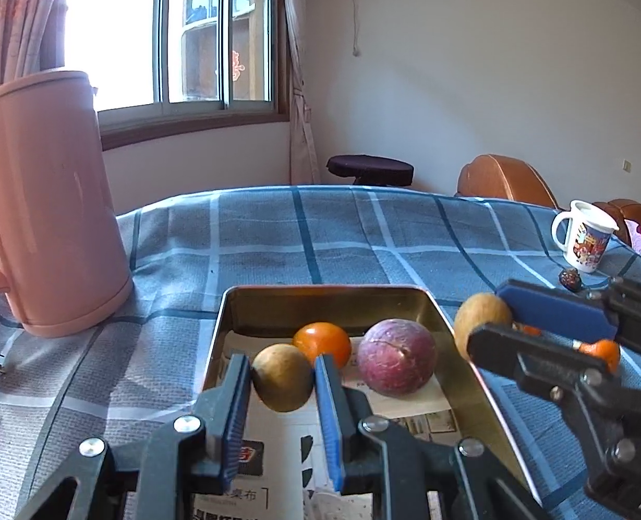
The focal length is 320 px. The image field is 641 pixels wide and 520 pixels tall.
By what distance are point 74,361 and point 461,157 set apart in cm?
260.1

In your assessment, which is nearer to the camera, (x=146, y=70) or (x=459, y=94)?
(x=146, y=70)

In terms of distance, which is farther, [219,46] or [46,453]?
[219,46]

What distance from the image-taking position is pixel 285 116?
2.18 metres

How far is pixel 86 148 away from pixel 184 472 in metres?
0.27

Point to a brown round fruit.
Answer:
(282, 384)

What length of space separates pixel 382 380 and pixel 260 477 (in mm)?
87

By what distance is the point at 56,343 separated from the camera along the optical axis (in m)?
0.20

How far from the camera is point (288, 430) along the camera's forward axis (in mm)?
165

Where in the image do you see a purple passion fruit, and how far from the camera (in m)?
[397,358], 0.168 m

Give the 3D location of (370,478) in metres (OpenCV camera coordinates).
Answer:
(0.014, 0.052, 0.063)

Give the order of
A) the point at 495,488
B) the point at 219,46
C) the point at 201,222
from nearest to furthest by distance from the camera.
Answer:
the point at 495,488, the point at 201,222, the point at 219,46

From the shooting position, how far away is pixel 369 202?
417mm

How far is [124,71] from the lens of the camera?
949 millimetres

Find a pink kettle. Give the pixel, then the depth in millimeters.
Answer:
[36,203], 175 millimeters

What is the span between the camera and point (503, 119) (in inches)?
78.71

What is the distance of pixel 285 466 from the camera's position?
143 mm

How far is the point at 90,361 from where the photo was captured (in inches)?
7.19

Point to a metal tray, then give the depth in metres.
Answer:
[234,307], 0.219 metres

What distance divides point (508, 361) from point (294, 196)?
0.35 meters

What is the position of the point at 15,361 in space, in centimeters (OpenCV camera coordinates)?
(-25.6, 8.2, 16.5)

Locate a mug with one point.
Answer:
(586, 237)

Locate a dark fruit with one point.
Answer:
(570,279)
